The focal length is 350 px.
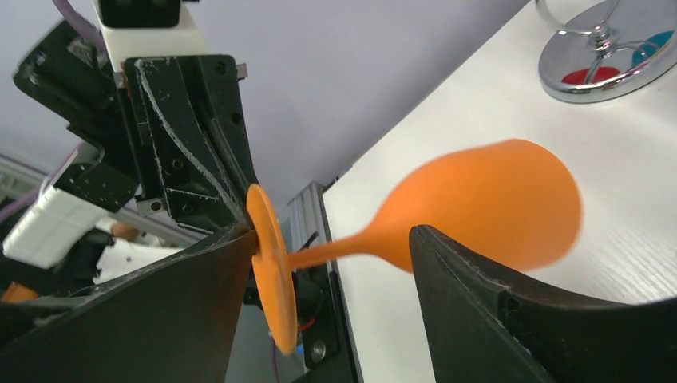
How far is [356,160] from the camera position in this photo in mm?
759

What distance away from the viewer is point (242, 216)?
177 millimetres

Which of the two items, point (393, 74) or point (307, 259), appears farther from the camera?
point (393, 74)

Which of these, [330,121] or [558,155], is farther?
[330,121]

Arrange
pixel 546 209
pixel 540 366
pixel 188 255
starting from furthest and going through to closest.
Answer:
pixel 546 209
pixel 188 255
pixel 540 366

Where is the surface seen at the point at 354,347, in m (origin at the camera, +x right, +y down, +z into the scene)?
(0.026, 0.222, 0.482)

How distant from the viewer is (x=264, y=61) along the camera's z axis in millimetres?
606

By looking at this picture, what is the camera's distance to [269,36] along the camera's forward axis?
58.2 centimetres

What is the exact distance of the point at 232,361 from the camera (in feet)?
2.156

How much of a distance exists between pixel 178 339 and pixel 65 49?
0.806 ft

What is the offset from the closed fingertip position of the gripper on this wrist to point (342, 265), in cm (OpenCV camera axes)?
(1.4, 10.8, 42.9)

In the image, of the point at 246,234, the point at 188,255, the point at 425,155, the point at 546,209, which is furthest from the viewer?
the point at 425,155

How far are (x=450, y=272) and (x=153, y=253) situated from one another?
1.540 ft

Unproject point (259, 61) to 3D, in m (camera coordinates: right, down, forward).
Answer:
(-0.135, -0.227, 0.604)

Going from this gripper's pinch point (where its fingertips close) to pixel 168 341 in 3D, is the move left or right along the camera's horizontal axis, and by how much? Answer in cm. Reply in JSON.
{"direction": "left", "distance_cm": 3.6}

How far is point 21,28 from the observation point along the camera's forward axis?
1.648 feet

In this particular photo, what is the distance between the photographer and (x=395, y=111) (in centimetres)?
71.3

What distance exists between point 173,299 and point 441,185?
0.139 metres

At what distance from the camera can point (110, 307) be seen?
6.1cm

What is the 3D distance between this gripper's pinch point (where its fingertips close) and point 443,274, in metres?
0.055

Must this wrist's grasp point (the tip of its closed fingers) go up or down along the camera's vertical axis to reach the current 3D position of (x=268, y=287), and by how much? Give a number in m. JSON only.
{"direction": "down", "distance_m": 0.026}

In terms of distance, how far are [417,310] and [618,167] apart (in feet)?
0.883

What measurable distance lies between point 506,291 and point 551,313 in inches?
0.79

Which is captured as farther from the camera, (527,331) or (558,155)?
(558,155)

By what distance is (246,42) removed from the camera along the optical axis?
0.582 metres

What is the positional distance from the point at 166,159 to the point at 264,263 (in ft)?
0.327

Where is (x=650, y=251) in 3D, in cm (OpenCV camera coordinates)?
(27.3, 5.4, 29.5)
